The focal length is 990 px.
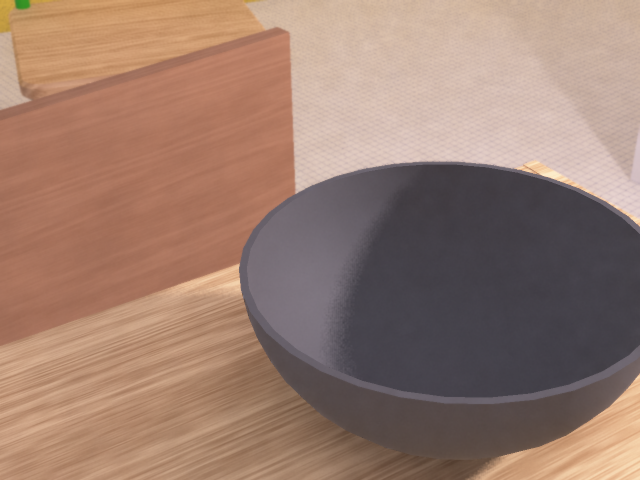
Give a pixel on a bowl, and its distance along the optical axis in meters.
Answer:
(448,305), 0.441 meters

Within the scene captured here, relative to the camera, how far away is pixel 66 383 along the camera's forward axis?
16.25 inches

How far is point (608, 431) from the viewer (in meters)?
0.383

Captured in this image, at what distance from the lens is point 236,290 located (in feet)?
1.532

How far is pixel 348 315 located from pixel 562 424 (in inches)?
5.00

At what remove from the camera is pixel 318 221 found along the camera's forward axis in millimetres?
429

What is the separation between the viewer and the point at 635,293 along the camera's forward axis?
0.387 meters

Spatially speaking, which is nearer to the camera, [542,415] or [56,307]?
[542,415]

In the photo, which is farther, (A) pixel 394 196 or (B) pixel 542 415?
(A) pixel 394 196

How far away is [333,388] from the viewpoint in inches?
12.76

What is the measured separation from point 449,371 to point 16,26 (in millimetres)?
1600

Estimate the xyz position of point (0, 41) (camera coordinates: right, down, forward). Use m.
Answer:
(-0.975, -0.606, 3.032)

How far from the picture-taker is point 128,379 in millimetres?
414

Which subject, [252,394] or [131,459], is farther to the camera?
[252,394]

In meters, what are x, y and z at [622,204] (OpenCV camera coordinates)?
(0.651, -0.076, 2.139)

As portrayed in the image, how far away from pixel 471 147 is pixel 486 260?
1970 millimetres

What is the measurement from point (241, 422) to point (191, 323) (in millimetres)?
70

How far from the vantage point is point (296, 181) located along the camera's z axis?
2253 millimetres
